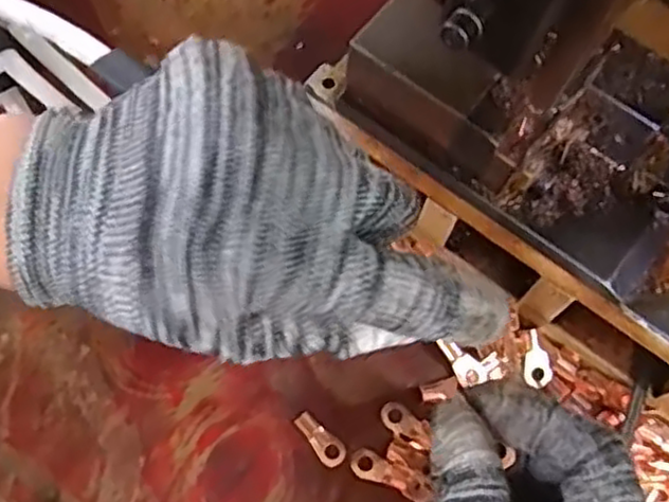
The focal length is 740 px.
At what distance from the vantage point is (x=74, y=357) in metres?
0.324

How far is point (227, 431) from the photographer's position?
31.5 cm

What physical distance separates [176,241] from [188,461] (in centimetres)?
15.8

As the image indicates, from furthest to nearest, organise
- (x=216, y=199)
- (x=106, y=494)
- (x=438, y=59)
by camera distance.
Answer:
1. (x=106, y=494)
2. (x=438, y=59)
3. (x=216, y=199)

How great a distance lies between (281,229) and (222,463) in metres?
0.165

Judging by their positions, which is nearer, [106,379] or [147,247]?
[147,247]

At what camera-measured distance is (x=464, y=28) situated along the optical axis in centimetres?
21.2

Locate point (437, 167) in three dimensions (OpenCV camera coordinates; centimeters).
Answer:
(4.0, -3.2, 29.0)

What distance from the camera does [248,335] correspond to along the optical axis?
205mm

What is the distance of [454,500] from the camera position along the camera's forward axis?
224 mm

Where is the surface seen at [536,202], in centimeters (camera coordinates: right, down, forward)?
(7.6, -1.8, 28.3)

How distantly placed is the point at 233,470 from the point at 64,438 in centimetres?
7.3

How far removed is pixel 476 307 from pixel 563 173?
0.373ft

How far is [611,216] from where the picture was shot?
0.933 ft

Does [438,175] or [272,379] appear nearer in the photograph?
[438,175]

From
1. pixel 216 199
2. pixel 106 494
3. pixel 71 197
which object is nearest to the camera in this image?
pixel 216 199

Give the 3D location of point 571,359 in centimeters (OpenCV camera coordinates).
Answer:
(10.6, 4.9, 33.7)

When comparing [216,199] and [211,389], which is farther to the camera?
[211,389]

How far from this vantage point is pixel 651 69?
0.271 m

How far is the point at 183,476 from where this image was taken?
30.8 centimetres

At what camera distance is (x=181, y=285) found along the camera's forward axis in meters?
0.186

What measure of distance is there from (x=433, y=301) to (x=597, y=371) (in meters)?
0.171
